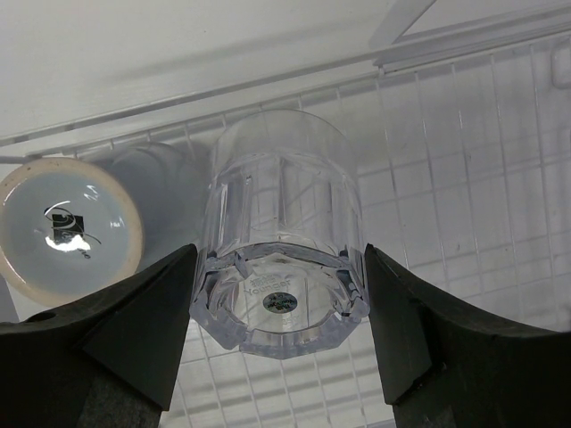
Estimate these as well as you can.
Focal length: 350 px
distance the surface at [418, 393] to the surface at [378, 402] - 27.2 cm.
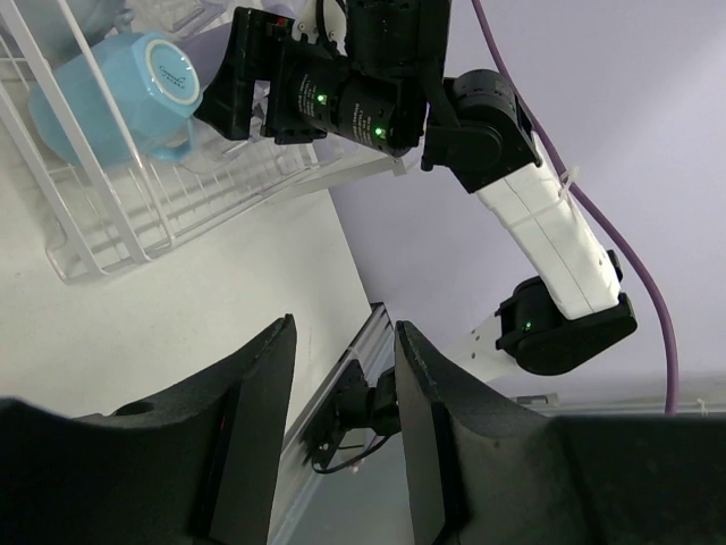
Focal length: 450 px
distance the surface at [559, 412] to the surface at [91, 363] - 80.9 cm.
